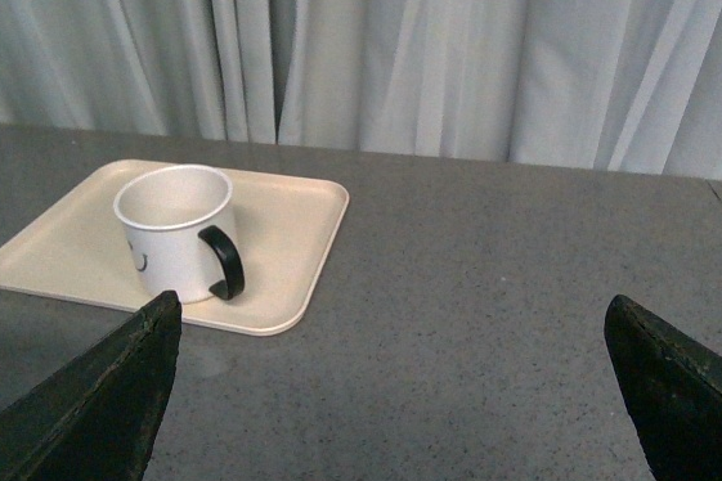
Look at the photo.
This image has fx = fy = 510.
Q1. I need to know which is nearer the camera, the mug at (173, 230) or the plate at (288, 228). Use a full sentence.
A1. In this photo, of the mug at (173, 230) and the plate at (288, 228), the one closer to the camera is the mug.

